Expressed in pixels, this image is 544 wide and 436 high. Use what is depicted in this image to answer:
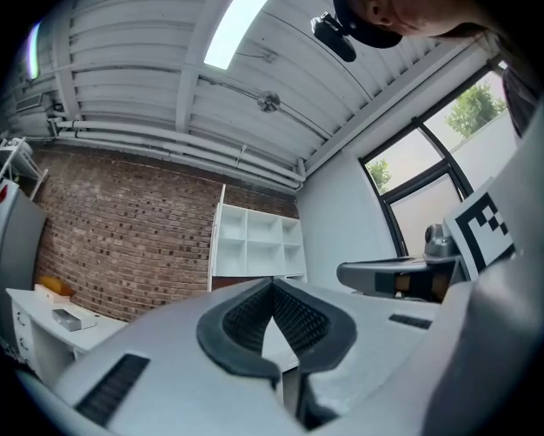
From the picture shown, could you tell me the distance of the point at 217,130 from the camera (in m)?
1.430

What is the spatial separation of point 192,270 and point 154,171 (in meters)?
1.237

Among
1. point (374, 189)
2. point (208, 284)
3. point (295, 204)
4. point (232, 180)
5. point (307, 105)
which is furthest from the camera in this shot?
point (295, 204)

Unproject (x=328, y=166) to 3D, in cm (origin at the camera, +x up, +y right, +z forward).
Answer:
(74.9, 81.7, 175.2)

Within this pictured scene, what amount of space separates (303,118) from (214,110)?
1067 mm

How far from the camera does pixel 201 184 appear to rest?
58.14 inches

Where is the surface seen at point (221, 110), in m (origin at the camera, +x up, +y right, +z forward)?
(1.240, -0.585, 1.199)

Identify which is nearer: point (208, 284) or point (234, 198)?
point (208, 284)

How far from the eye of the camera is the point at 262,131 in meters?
1.523

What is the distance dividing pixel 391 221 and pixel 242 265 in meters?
1.665

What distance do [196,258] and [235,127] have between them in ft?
5.234

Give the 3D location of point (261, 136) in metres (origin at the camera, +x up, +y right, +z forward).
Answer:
(1.090, -0.145, 1.576)

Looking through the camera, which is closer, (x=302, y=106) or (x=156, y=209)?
(x=156, y=209)

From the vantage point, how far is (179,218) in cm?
120.9

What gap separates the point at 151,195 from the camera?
111.0 cm

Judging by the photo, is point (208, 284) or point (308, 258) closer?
point (208, 284)

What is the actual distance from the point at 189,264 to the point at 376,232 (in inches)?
73.03

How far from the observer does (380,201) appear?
127.4cm

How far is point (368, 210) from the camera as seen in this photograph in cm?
119.3

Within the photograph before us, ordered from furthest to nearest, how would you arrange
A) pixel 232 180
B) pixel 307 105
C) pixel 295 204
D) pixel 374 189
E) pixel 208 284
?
pixel 295 204 > pixel 232 180 > pixel 374 189 > pixel 307 105 > pixel 208 284

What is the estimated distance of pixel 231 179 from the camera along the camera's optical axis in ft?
5.710

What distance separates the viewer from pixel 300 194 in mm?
2206

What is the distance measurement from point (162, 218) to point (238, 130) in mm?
1366
